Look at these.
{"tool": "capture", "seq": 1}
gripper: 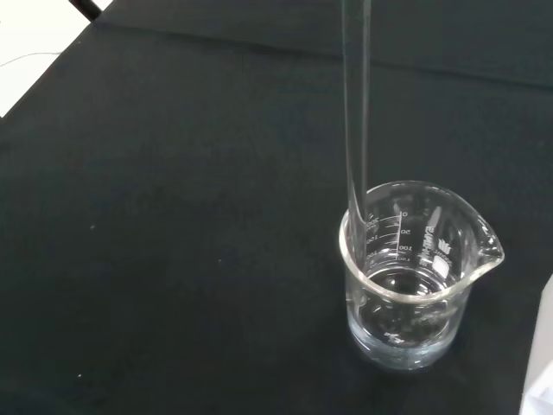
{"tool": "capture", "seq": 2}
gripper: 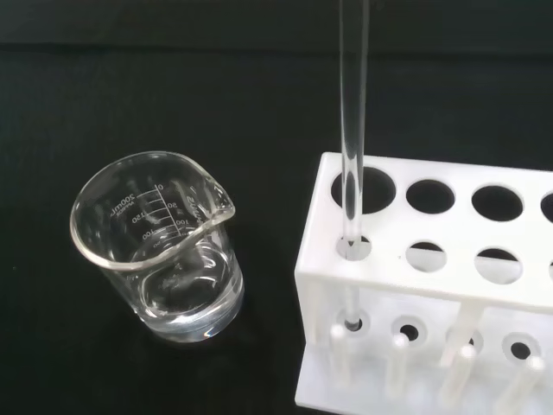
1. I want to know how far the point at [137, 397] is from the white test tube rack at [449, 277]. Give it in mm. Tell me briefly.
Around 181 mm, point to point.
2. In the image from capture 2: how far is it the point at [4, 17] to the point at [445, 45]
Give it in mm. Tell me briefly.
Around 426 mm, point to point.
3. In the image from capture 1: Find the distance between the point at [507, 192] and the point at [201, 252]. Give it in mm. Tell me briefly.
Around 220 mm.
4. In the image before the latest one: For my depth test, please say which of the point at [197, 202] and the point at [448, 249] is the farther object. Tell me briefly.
I'd go with the point at [197, 202].
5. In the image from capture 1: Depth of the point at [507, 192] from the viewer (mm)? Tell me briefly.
374 mm from the camera.
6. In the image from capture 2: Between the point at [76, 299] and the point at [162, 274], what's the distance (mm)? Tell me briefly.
Just about 124 mm.
